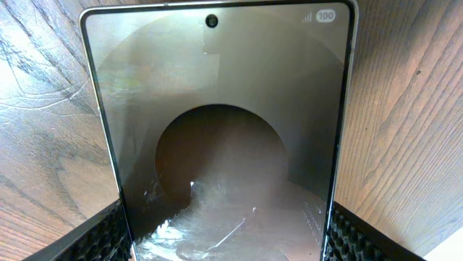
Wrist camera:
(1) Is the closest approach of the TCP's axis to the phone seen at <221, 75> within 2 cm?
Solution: Nope.
